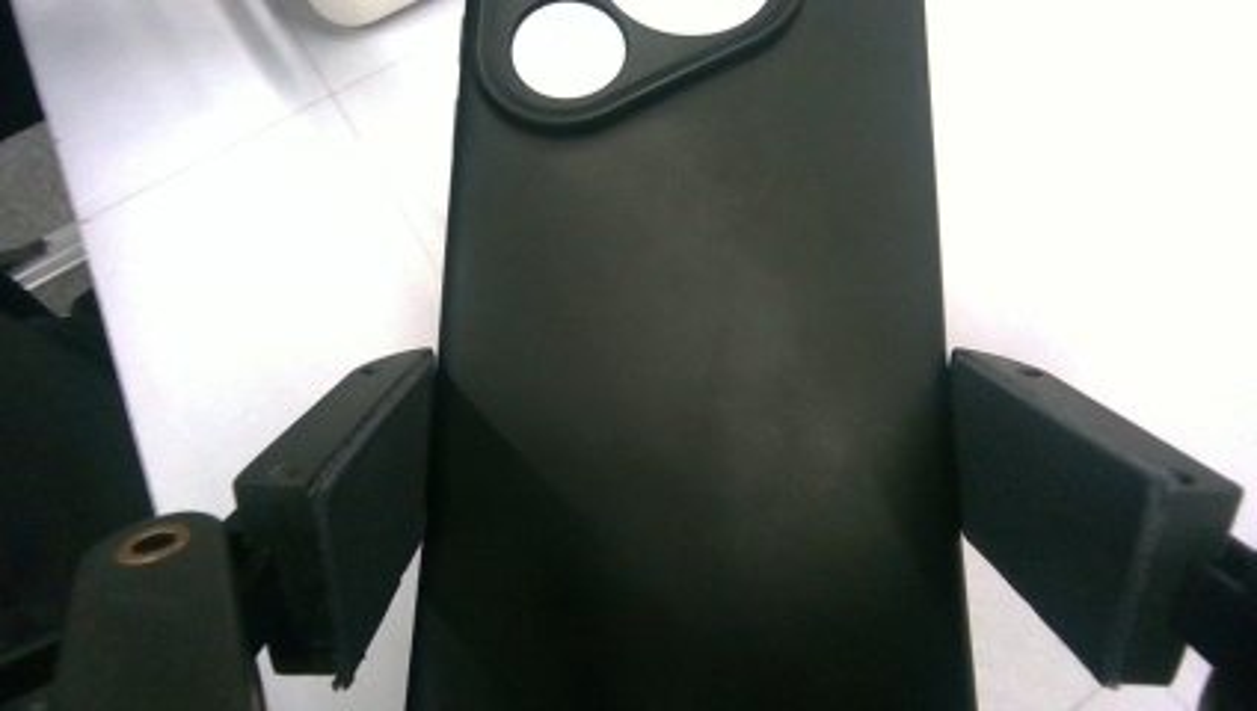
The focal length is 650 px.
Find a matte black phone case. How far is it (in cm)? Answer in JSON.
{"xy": [692, 549], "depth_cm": 7.9}
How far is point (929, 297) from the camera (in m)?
0.086
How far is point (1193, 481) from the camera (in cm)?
6.2
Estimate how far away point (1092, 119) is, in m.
0.220
